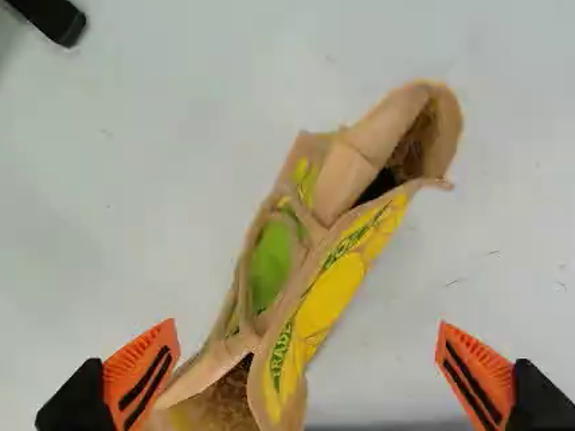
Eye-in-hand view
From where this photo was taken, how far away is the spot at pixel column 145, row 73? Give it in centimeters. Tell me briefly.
The depth is 61.5 centimeters.

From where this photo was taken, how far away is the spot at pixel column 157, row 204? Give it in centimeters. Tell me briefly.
The depth is 64.1 centimeters.

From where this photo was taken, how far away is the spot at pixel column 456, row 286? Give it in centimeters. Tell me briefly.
The depth is 59.7 centimeters.

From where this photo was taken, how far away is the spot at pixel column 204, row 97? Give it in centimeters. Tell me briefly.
The depth is 60.9 centimeters.

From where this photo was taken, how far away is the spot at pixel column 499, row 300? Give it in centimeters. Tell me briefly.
The depth is 59.1 centimeters.

